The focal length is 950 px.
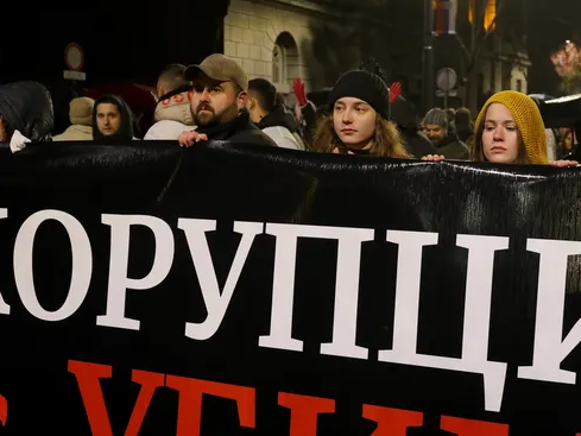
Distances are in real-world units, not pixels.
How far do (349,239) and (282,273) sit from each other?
0.25m

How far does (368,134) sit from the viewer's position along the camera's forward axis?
4.18 meters

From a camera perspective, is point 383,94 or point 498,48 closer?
point 383,94

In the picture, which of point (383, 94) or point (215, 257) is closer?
point (215, 257)

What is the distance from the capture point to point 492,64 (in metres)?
51.8

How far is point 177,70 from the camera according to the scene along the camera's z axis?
6637 millimetres

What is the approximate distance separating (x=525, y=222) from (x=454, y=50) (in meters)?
42.8

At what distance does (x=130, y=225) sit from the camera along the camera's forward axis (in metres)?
3.31

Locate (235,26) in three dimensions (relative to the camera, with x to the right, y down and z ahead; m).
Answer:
(-1.37, -4.98, 25.43)

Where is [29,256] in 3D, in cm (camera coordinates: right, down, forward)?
(-93, 14, 353)

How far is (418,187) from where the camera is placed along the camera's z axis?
2831 mm

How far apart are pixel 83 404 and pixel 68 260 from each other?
19.9 inches

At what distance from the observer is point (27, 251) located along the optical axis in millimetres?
3533

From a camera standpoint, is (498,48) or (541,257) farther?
(498,48)

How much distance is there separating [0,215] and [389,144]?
1627mm

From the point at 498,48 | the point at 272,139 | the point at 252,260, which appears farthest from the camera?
the point at 498,48

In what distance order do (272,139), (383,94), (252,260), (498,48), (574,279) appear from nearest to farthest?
1. (574,279)
2. (252,260)
3. (383,94)
4. (272,139)
5. (498,48)

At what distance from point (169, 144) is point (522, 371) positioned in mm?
1445

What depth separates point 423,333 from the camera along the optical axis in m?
2.75

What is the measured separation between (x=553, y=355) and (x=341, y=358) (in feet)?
2.15

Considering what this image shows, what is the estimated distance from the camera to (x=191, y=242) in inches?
125

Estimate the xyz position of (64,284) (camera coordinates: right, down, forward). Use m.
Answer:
(-0.78, 0.24, 3.43)

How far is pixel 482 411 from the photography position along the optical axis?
2.64 meters
